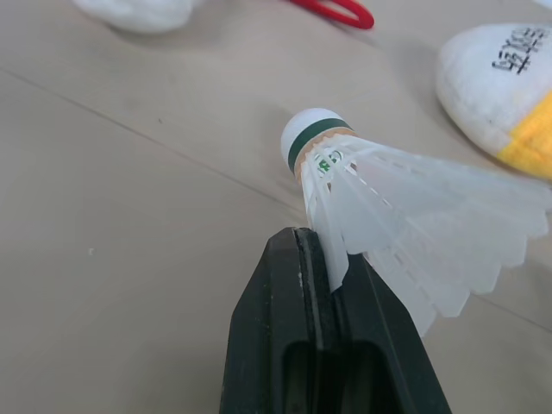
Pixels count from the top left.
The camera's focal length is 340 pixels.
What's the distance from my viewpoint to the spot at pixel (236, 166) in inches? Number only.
4.8
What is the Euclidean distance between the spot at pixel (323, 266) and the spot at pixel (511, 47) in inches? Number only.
5.4
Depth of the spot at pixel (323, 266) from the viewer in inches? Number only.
2.8
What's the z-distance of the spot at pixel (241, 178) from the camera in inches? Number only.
4.7
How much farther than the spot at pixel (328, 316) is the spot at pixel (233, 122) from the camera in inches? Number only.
2.9
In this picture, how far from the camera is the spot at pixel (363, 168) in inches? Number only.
3.9
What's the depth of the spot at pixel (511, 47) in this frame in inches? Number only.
5.5
